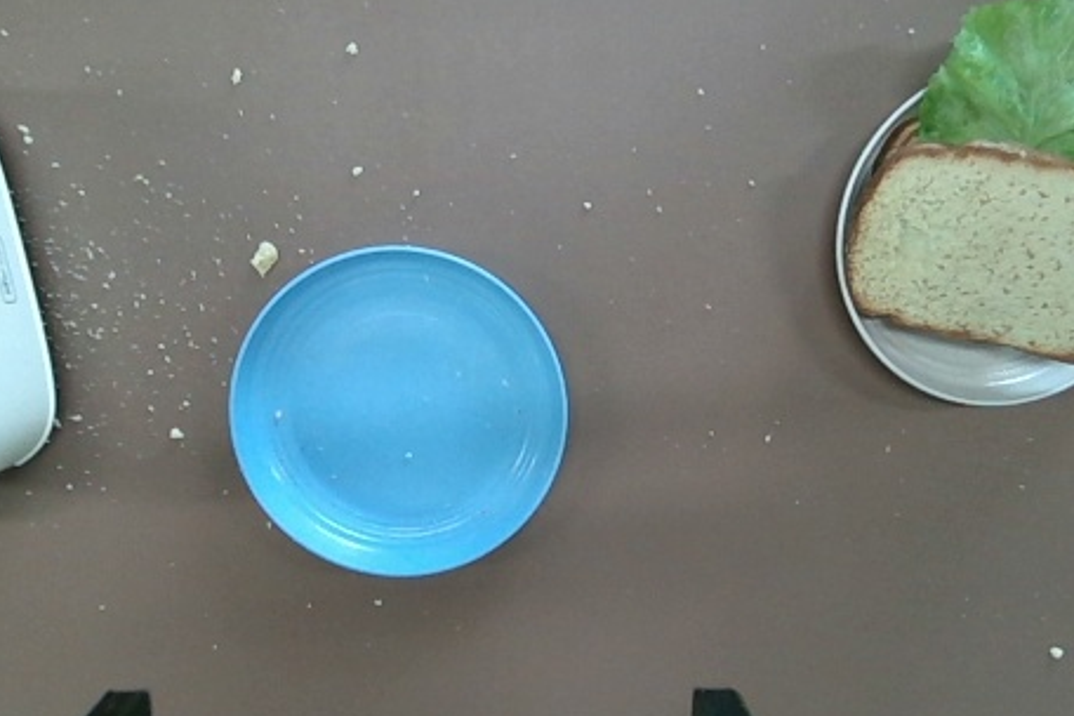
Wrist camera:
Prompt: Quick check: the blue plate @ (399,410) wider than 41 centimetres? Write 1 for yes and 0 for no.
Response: 0

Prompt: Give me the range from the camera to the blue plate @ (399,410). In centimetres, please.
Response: 55.5

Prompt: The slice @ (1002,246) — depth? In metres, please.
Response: 0.508

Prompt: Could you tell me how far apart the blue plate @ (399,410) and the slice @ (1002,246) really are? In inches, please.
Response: 14.1

